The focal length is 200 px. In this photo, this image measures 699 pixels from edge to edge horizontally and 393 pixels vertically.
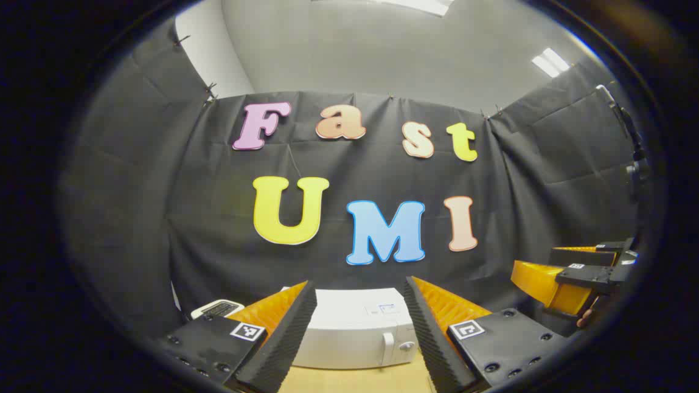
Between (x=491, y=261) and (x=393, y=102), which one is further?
(x=393, y=102)

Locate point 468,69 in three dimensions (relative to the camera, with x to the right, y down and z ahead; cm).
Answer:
(136.8, -169.1, 148.0)

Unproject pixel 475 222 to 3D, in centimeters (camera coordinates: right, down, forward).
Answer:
(64.9, 15.8, 84.8)

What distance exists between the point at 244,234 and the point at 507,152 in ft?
5.16

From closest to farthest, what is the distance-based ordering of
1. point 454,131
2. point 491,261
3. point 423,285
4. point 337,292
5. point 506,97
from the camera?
point 423,285, point 337,292, point 491,261, point 454,131, point 506,97

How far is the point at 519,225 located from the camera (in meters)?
0.75

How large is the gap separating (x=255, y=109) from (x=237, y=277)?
3.282 feet

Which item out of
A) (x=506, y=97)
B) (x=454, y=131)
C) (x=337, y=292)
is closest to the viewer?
(x=337, y=292)

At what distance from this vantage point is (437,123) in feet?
3.33

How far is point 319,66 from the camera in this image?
1741 mm

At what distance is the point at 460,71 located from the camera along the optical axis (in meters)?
1.54

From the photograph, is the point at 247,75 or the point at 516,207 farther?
the point at 247,75

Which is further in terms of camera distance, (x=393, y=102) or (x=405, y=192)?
(x=393, y=102)

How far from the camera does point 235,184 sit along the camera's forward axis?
796mm

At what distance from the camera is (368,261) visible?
2.554ft

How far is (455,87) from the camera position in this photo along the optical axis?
179.4 cm

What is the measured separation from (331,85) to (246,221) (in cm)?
212.2

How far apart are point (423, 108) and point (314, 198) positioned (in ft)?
2.98

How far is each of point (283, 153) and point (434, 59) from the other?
2.01m

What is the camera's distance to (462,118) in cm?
105.4

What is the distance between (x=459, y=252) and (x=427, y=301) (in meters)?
0.88

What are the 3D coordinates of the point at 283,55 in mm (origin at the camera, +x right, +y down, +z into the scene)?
(-769, -1798, 1550)

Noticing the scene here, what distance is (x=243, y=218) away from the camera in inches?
29.85
